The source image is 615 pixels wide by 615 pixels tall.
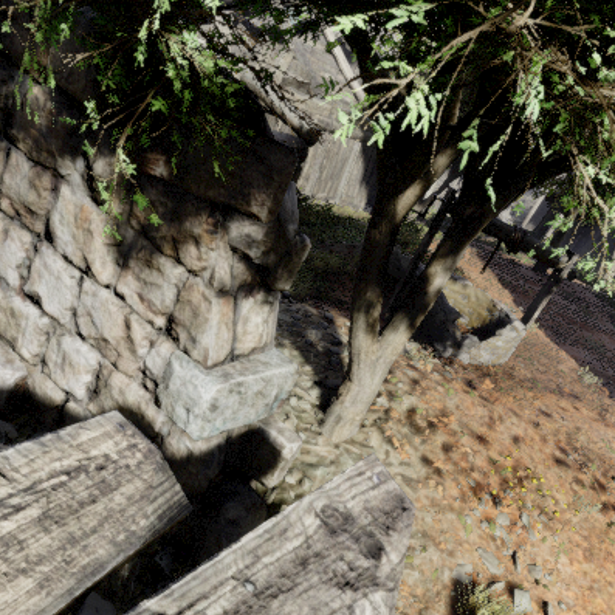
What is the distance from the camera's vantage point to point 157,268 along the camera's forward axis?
2847 millimetres

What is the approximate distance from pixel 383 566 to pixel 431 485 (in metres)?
3.14

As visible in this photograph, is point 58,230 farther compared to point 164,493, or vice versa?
point 58,230

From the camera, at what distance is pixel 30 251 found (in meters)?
3.30

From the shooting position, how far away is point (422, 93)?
3.66 feet

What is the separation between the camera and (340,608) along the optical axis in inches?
47.6

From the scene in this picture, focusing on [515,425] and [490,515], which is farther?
[515,425]

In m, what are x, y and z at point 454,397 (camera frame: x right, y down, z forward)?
(1.59, 0.97, 5.12)

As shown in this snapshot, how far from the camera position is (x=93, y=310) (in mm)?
3143

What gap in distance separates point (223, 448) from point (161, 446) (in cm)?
37

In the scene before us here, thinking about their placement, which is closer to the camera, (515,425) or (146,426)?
(146,426)

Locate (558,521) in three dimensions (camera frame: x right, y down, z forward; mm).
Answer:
(2456, 2089, 4446)

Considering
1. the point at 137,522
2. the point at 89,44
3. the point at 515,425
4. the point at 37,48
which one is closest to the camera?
the point at 137,522

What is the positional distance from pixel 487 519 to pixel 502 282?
8.29 m

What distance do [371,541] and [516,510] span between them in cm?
376

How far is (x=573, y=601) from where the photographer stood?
3.80m

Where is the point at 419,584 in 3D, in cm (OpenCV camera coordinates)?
(84, 209, 350)

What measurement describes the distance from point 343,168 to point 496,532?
16.4 meters

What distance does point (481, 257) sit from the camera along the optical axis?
512 inches

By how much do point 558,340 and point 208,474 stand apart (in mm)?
8348

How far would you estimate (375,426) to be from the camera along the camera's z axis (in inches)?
181

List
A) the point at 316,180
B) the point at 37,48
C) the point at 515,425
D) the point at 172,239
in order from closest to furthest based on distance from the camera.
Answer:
the point at 172,239 → the point at 37,48 → the point at 515,425 → the point at 316,180

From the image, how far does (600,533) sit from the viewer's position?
4.47 metres
